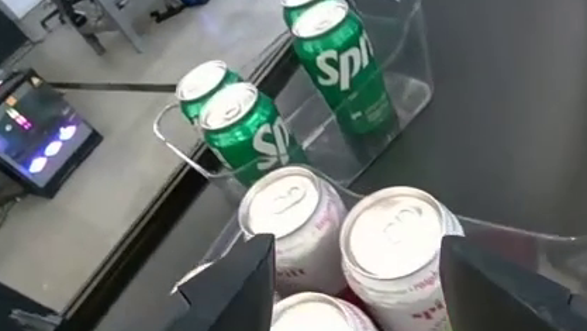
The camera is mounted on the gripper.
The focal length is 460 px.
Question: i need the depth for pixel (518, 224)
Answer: about 0.34 metres

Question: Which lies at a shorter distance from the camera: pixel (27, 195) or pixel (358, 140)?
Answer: pixel (358, 140)

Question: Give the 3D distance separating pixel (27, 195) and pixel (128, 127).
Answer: about 0.67 metres

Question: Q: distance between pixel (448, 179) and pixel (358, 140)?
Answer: about 0.11 metres

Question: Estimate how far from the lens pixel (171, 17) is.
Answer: about 3.31 metres

